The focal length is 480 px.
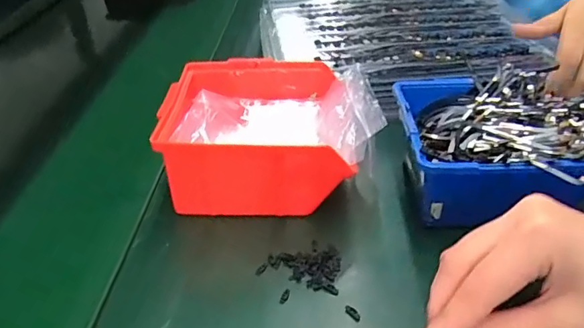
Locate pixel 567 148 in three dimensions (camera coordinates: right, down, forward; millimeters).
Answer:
(168, -10, 294)

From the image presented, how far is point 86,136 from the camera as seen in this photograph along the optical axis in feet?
2.931

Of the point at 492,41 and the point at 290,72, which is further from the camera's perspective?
the point at 492,41

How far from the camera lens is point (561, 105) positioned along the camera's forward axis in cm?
33.7

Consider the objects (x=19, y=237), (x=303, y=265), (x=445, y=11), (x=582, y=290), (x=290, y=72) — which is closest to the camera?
(x=582, y=290)

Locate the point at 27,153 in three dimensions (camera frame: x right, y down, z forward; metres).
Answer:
(-0.573, -0.022, 1.048)

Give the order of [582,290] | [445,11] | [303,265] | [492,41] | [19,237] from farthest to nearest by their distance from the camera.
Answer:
[19,237] > [445,11] > [492,41] > [303,265] > [582,290]

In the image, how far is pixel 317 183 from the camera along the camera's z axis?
1.054 ft

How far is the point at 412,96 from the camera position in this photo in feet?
1.225

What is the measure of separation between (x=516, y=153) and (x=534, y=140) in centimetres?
1.4

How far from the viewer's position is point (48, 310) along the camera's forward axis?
84.6 cm

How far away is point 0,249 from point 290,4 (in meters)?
0.679

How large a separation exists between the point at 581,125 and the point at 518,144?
4.8 centimetres

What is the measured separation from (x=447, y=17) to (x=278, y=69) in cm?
22.5

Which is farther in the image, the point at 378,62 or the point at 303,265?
the point at 378,62

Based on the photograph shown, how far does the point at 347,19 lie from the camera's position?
53.2 cm

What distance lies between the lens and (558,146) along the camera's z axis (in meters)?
0.297

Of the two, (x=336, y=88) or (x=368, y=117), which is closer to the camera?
(x=368, y=117)

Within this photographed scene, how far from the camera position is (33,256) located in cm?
87.6

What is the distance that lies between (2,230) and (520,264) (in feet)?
2.963

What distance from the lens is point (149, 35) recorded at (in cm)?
83.4

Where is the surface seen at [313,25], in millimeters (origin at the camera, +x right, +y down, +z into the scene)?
(24, -151, 524)
